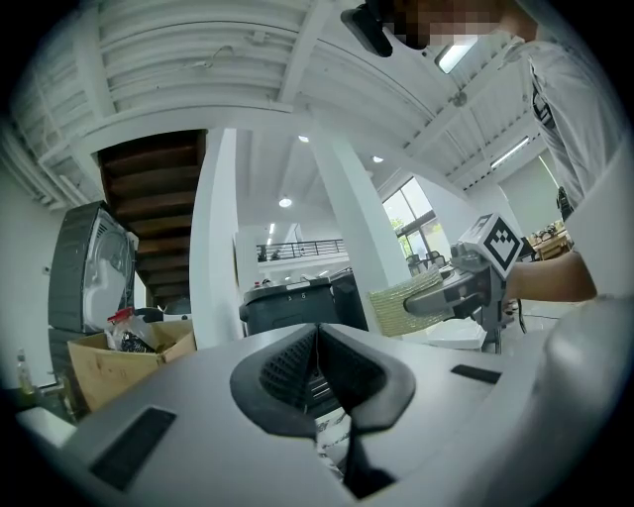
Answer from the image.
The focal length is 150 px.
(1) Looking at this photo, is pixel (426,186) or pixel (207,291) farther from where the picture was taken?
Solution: Pixel (426,186)
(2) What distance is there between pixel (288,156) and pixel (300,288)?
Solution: About 3.89m
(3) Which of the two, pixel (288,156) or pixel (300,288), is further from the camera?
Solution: Pixel (288,156)
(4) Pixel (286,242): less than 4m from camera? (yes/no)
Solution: No
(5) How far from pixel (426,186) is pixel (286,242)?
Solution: About 5.91m
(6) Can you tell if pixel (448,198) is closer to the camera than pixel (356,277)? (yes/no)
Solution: No
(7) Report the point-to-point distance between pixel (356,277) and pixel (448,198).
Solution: About 5.64m
